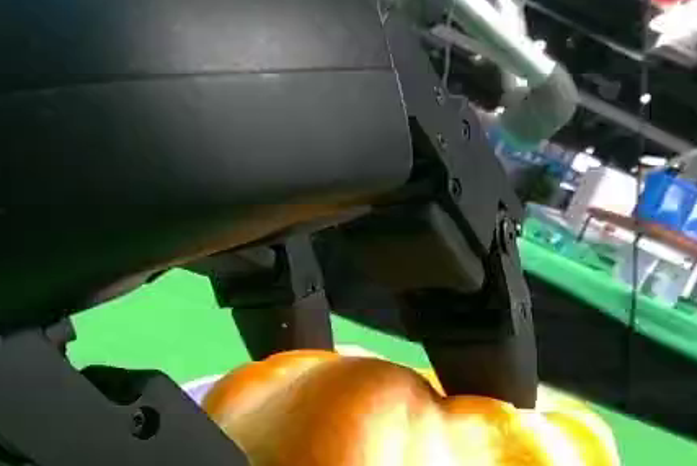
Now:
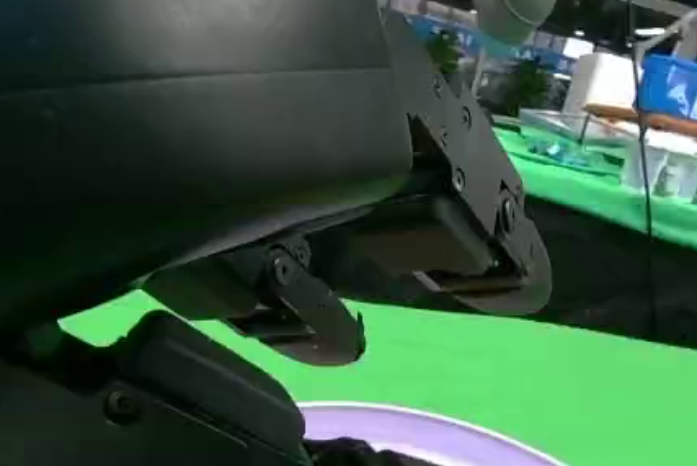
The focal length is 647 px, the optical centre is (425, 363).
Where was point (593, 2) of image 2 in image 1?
[606, 126]
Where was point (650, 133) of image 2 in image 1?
[643, 241]
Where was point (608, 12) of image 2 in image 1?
[618, 137]
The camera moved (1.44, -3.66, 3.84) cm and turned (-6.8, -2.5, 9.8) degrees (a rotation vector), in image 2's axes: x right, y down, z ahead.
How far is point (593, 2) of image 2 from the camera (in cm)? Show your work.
Match in image 1: (606, 126)
Lens distortion: small
Without the rotation = (606, 126) rotated by (6.8, 2.5, -9.8) degrees = (595, -1)
Disparity in y = -1 - 2 = -3 px, too small to triangulate
Estimated depth ≈ 476.8 cm
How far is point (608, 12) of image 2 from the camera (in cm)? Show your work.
Match in image 1: (618, 137)
Lens distortion: small
Without the rotation = (618, 137) rotated by (6.8, 2.5, -9.8) degrees = (609, 8)
Disparity in y = 8 - 12 = -4 px, too small to triangulate
Estimated depth ≈ 480.5 cm
